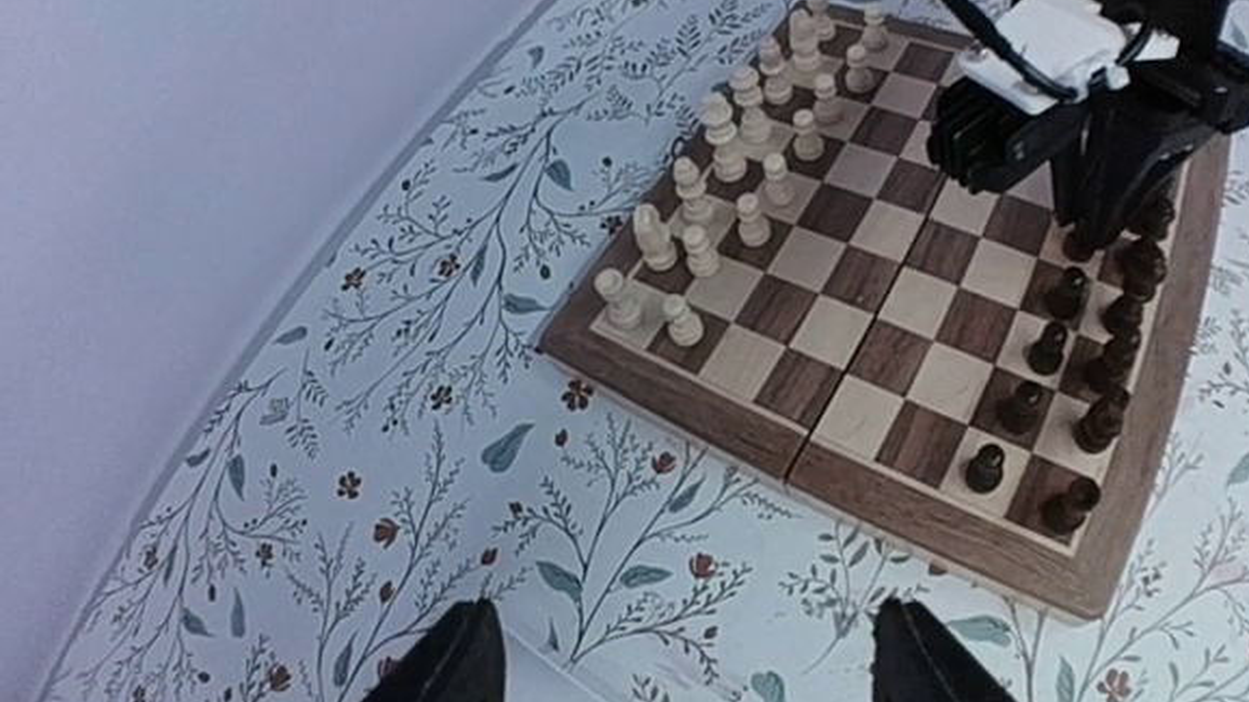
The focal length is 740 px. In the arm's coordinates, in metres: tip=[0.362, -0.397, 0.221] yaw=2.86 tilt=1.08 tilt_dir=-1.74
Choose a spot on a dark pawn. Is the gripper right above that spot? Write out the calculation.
Dark pawn: pixel (1068, 508)
Spot straight below the gripper: (804, 692)
Error right in the image ≈ 0.108 m
Error up in the image ≈ 0.054 m
Image right, in the arm's axes = (cos(yaw), sin(yaw)) = (cos(2.86), sin(2.86)) = (-0.961, 0.278)
Image up, in the arm's axes = (-sin(yaw), cos(yaw)) = (-0.278, -0.961)
Move = error right * image right + error up * image up = 0.108 * (-0.961, 0.278) + 0.054 * (-0.278, -0.961) = (-0.119, -0.022) m
Goal = tip + move = (0.362, -0.397) + (-0.119, -0.022) = (0.243, -0.419) m
Length of the move = sqrt((-0.119)^2 + (-0.022)^2) = 0.121 m
Lined up (within 0.02 m)? 0.121 >= 0.02, so no
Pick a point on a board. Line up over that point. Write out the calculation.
Board: pixel (852, 368)
Spot straight below the gripper: (804, 692)
Error right in the image ≈ 0.032 m
Error up in the image ≈ 0.134 m
Image right, in the arm's axes = (cos(yaw), sin(yaw)) = (cos(2.86), sin(2.86)) = (-0.961, 0.278)
Image up, in the arm's axes = (-sin(yaw), cos(yaw)) = (-0.278, -0.961)
Move = error right * image right + error up * image up = 0.032 * (-0.961, 0.278) + 0.134 * (-0.278, -0.961) = (-0.068, -0.120) m
Goal = tip + move = (0.362, -0.397) + (-0.068, -0.120) = (0.294, -0.517) m
Length of the move = sqrt((-0.068)^2 + (-0.120)^2) = 0.138 m
Lined up before moving (within 0.02 m)? 0.138 >= 0.02, so no
